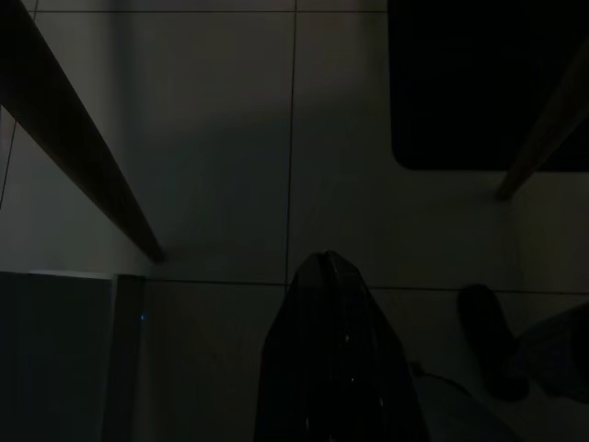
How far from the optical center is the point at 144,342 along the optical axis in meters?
0.648

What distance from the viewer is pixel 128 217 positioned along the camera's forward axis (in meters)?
0.477

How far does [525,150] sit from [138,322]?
701 mm

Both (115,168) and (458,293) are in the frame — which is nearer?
(115,168)

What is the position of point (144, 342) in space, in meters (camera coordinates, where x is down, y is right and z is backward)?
(0.214, -0.267, -0.648)

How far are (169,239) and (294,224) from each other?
231mm

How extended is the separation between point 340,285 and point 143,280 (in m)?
0.653

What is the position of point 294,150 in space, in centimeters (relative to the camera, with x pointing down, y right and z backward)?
(-13.5, 0.0, -70.8)

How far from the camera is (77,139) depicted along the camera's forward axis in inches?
12.36

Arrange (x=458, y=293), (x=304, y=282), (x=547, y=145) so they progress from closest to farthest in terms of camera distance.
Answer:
(x=304, y=282) < (x=547, y=145) < (x=458, y=293)

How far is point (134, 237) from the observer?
0.535 m

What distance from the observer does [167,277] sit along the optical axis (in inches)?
26.17

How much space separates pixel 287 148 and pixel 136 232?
32.0 centimetres

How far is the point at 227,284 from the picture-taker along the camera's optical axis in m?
0.666

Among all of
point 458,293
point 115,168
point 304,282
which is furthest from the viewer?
point 458,293

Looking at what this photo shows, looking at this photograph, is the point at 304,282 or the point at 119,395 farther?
the point at 119,395

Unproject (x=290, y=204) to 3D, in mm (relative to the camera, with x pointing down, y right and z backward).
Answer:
(-31, -9, -690)

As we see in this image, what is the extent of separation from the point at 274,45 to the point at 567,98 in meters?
0.525

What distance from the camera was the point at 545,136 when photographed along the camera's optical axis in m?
0.506

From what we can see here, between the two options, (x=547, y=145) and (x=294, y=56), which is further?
(x=294, y=56)

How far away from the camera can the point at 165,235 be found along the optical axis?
67.5cm

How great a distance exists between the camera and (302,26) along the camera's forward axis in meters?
0.753

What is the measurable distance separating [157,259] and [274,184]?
0.251 metres
